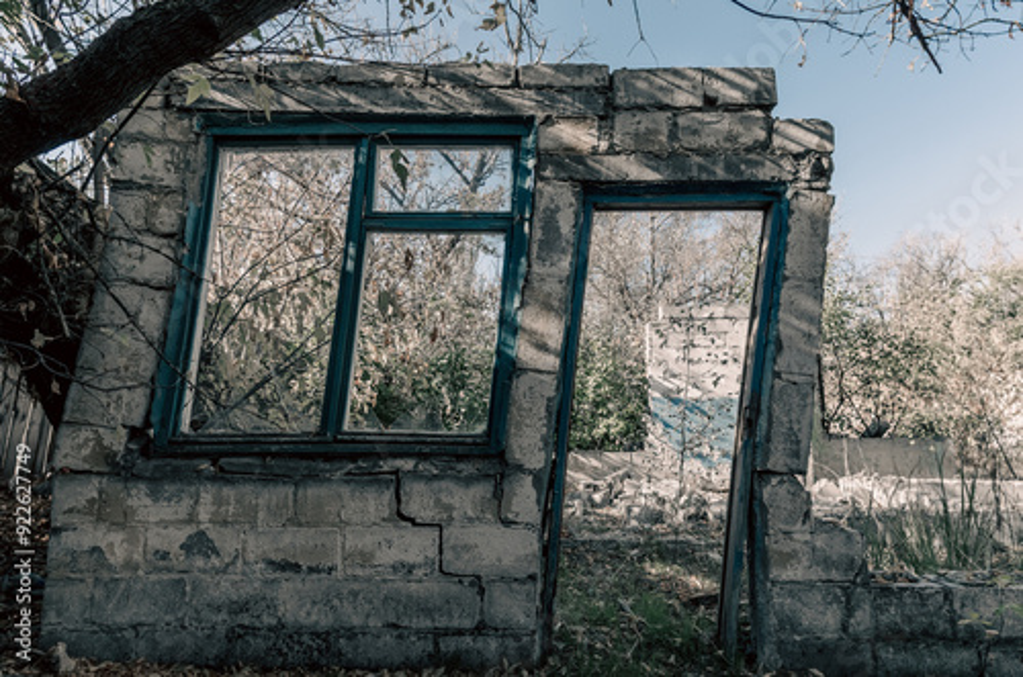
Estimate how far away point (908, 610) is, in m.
3.166
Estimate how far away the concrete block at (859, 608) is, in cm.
315.1
